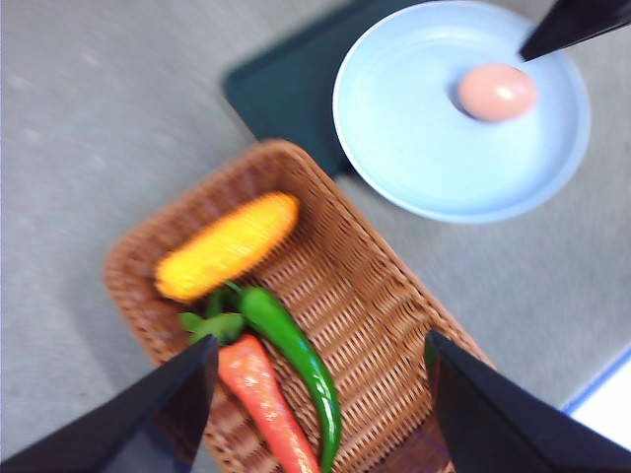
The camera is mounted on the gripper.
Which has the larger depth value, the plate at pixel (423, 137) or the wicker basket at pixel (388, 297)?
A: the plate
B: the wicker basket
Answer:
A
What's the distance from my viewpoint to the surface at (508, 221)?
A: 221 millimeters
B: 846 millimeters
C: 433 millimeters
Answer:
C
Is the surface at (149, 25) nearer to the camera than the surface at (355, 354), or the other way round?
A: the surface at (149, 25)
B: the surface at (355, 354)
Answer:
B
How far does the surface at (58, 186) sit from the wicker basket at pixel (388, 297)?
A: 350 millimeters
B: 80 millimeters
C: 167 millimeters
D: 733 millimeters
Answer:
A
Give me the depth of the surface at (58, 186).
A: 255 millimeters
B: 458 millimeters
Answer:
B
